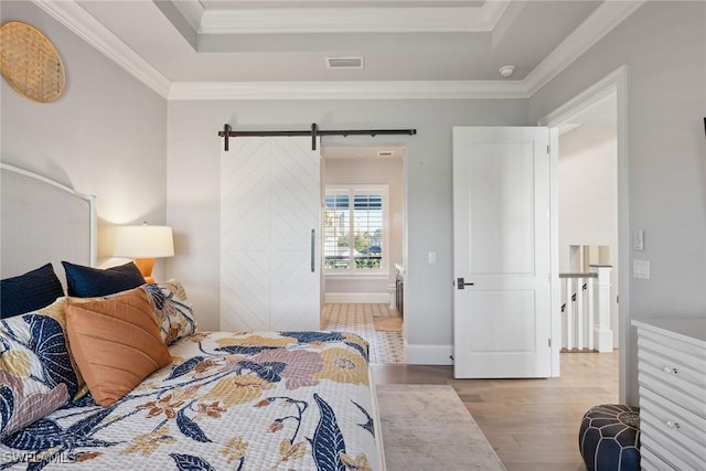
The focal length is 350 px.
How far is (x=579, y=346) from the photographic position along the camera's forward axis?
4.03 meters

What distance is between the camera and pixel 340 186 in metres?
7.02

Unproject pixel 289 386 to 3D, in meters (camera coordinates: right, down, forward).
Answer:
(-0.25, 0.59, 1.38)

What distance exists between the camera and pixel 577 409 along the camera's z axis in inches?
105

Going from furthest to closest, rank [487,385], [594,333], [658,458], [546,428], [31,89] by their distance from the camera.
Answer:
1. [594,333]
2. [487,385]
3. [546,428]
4. [31,89]
5. [658,458]

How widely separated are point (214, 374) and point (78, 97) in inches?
84.9

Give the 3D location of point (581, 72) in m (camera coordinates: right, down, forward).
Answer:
(1.74, -1.24, 2.69)

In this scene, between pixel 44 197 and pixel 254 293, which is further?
pixel 254 293

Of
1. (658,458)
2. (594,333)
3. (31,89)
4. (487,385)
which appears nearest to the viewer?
(658,458)

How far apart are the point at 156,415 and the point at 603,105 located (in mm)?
3476

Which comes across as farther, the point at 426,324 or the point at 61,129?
the point at 426,324

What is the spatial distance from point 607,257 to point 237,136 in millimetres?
5267

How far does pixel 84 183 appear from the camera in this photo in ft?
7.98

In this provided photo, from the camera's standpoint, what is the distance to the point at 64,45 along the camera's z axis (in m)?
2.27

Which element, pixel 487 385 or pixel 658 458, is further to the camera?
pixel 487 385

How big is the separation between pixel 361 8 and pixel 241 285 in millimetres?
2704

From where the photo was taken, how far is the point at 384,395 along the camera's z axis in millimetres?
2854

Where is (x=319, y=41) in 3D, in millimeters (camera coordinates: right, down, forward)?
(-274, -1582, 2873)

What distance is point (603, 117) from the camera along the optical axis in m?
3.17

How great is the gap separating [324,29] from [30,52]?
1.93 metres

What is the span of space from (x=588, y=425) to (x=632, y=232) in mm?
1155

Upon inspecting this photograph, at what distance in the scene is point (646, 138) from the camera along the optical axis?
2051 mm

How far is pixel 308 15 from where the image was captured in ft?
9.16
